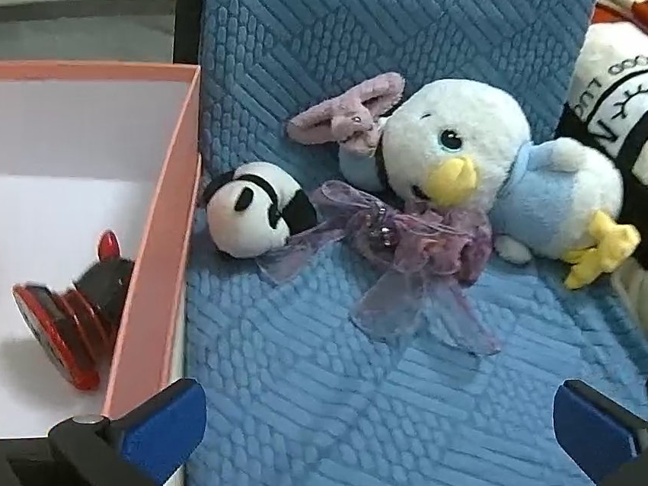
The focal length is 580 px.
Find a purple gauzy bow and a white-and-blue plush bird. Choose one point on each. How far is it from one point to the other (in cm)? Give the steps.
Purple gauzy bow: at (430, 253), depth ≈ 43.5 cm
White-and-blue plush bird: at (455, 146), depth ≈ 48.9 cm
Difference across the image ≈ 9.4 cm
Depth difference = 48.9 − 43.5 = 5.4 cm
Straight-line distance = √(difference across the image² + depth difference²) = √(9.4² + 5.4²) = 10.8 cm
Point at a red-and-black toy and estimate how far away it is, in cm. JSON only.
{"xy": [75, 325], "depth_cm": 30.8}
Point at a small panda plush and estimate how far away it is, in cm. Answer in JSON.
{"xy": [256, 205], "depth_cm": 43.8}
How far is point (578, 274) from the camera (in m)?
0.523
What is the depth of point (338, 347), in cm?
42.8
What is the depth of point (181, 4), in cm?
43.9
